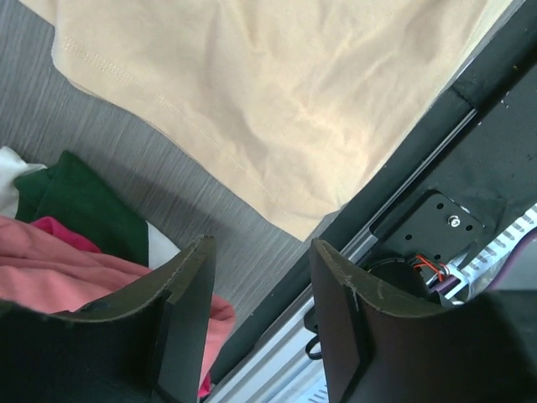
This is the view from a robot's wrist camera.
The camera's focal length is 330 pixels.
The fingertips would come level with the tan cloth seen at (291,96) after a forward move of 15 cm.
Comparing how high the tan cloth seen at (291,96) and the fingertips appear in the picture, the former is higher.
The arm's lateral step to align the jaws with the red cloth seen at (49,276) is 13 cm left.
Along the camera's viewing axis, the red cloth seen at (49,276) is 20 cm out.
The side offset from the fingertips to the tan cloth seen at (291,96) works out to 2 cm right.
